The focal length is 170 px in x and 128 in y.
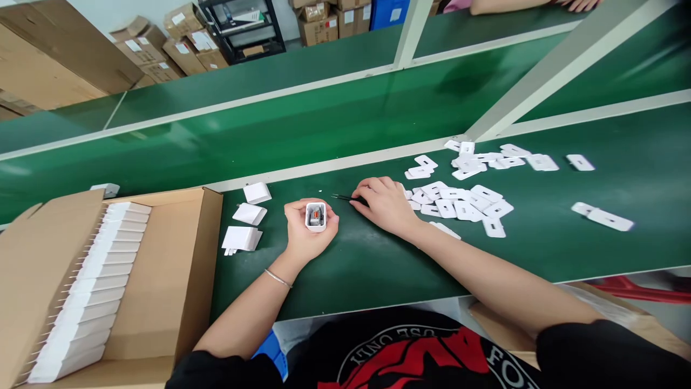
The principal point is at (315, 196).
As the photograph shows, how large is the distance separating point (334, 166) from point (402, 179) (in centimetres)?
15.7

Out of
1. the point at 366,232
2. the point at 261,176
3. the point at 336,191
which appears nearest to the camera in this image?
the point at 366,232

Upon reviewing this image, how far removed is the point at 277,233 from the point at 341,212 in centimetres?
15.3

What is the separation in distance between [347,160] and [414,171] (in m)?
0.150

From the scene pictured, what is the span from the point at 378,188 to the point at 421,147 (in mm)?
211

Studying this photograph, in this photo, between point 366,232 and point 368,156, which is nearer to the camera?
point 366,232

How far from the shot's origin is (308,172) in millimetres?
416

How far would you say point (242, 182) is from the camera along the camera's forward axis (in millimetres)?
424

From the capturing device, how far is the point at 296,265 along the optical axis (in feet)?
0.894

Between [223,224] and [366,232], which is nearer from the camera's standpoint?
[366,232]

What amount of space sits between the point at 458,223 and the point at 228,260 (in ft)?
1.489

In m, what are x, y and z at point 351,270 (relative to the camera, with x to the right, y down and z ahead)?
(0.065, 0.179, 0.311)

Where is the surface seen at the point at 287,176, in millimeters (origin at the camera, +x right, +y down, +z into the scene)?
(-70, -64, 423)

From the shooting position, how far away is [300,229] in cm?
25.4

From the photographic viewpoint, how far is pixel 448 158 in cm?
38.1

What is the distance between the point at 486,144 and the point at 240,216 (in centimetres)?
57.8

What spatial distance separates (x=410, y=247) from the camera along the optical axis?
308mm

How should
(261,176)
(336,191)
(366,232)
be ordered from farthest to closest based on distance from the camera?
(261,176) → (336,191) → (366,232)

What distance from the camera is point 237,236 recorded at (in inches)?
12.41

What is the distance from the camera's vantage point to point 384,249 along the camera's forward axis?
0.314 meters

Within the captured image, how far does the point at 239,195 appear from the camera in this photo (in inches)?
16.06

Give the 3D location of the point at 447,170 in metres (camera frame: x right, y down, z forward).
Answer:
(0.283, -0.071, 0.368)
